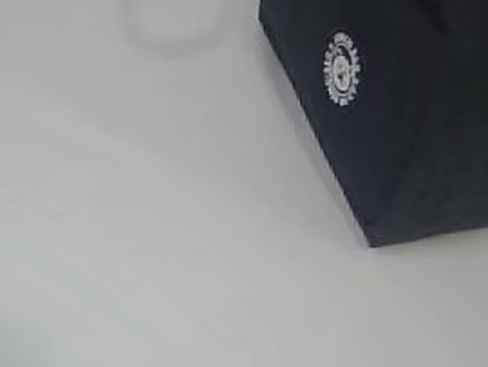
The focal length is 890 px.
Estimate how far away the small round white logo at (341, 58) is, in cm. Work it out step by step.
Real size ≈ 3.4 cm
Edge pixels: (341, 33), (341, 105)
Size in pixels = 105 - 33 = 72 px
Depth = focal length × real size / size in pixels = 890 × 3.4 / 72 = 42.0 cm
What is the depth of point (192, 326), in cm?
43.2
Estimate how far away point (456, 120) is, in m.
0.371
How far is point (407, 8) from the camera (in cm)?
36.6
